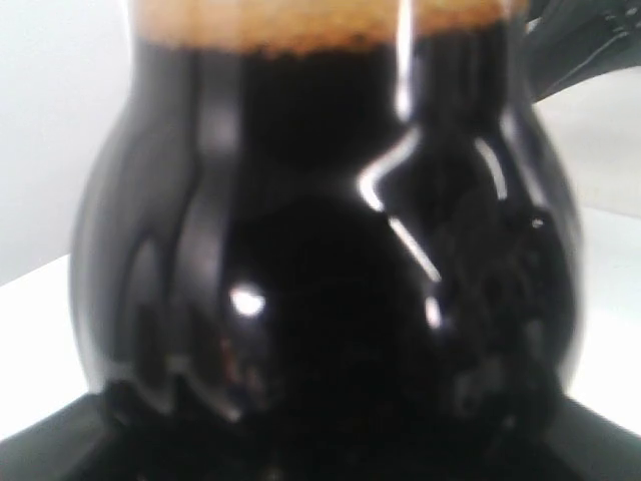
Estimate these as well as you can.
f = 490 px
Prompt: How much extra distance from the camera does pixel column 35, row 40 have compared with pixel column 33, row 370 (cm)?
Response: 15.1 centimeters

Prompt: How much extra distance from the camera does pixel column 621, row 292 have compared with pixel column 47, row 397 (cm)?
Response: 8.7 centimeters

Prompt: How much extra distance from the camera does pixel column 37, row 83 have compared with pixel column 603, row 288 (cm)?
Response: 9.5 centimeters

